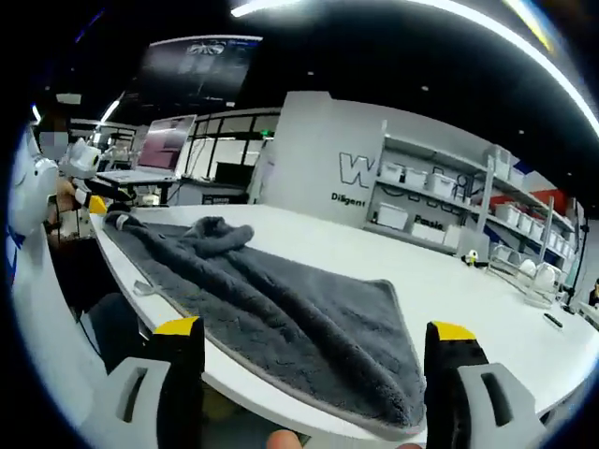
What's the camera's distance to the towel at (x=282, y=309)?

23 centimetres

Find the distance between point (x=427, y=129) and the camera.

242 centimetres

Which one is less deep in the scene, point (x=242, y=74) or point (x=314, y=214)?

Point (x=242, y=74)

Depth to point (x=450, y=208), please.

246 centimetres

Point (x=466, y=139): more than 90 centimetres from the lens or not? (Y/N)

Y

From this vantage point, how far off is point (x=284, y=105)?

289 centimetres

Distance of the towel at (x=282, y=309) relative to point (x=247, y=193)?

291 centimetres

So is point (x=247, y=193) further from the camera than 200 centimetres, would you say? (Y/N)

Y

